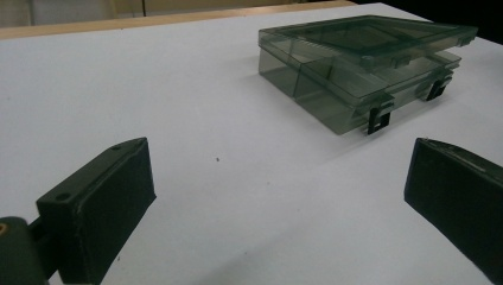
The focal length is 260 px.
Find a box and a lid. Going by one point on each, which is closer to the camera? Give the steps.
Box: pixel (355, 65), depth ≈ 24.2 cm
Lid: pixel (361, 32), depth ≈ 33.1 cm
Comparison: 24.2 < 33.1
Closer to the camera: box
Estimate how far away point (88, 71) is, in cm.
26.6
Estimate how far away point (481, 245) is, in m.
0.07
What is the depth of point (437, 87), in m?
0.28
